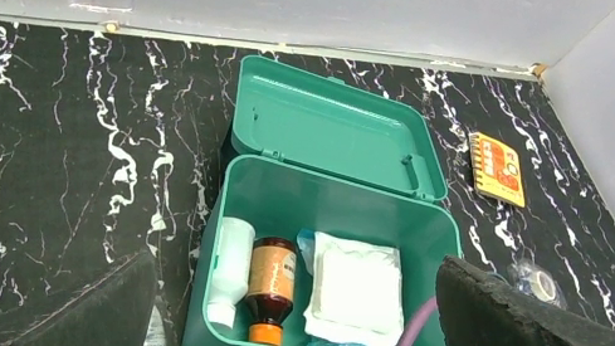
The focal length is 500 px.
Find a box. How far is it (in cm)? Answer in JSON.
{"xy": [337, 159], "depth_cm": 48.9}
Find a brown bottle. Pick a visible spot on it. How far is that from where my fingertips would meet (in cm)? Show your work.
Where the fingertips would meet: pixel (292, 266), depth ≈ 14.9 cm
Brown bottle: pixel (271, 295), depth ≈ 43.4 cm
Forward = object depth - fingertip depth = 43.4 - 14.9 = 28.5 cm
Right of the fingertips ≈ -2.3 cm
Down from the fingertips ≈ 6.1 cm
Straight-line distance = sqrt(forward^2 + right^2 + down^2) = sqrt(28.5^2 + (-2.3)^2 + 6.1^2) = 29.2 cm
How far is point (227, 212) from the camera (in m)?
0.465
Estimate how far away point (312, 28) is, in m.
0.695
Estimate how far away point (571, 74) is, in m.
0.875
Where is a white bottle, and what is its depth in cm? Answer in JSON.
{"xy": [237, 234], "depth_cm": 45.2}
